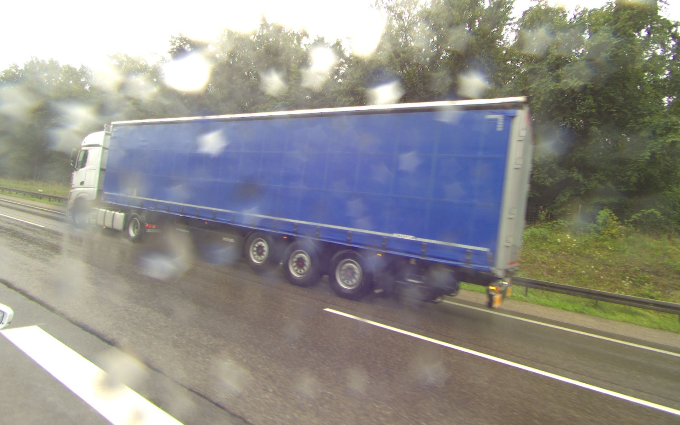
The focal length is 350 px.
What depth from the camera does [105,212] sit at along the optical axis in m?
12.7

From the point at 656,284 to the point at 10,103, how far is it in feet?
244

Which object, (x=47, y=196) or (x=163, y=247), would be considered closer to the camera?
(x=163, y=247)

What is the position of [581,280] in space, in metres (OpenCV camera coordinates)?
(8.76, 2.05, 12.78)

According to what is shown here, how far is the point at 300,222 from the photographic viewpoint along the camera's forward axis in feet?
26.0

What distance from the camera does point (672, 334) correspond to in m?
9.11

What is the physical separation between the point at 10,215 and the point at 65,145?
44.7 m

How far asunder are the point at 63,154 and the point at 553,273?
6047 centimetres

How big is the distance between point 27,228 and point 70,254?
553cm

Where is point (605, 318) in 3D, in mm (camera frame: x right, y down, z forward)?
(7937, 2782, 10504)

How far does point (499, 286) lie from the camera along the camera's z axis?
6186 mm

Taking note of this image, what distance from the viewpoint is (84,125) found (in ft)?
132

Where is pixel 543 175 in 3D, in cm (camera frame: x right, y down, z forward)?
(321, -72, 555)

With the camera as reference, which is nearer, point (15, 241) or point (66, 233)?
point (15, 241)

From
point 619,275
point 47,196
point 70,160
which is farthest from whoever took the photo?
point 70,160

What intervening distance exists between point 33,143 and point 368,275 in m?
71.9

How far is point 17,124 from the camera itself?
62.2 meters

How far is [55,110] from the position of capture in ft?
155

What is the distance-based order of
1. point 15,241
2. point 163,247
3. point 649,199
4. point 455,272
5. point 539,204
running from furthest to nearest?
1. point 649,199
2. point 163,247
3. point 15,241
4. point 455,272
5. point 539,204

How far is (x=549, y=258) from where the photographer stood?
45.2ft

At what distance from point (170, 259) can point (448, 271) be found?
673 cm

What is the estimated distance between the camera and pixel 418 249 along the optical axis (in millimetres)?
6510
